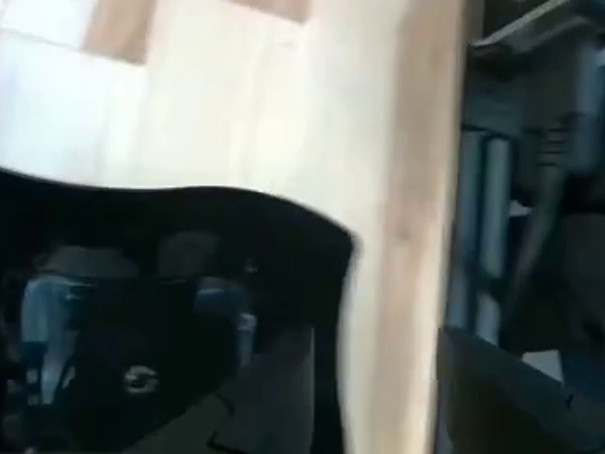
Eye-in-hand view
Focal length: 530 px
### What's the left-right separation from the fingertips to the glossy black wavy-edged mini plate at (x=112, y=338)?
1: 6 centimeters to the left
2: 6 centimeters to the right
1

### how far till the fingertips are even with the glossy black wavy-edged mini plate at (x=112, y=338)
Roughly is fine.
1 centimeter.

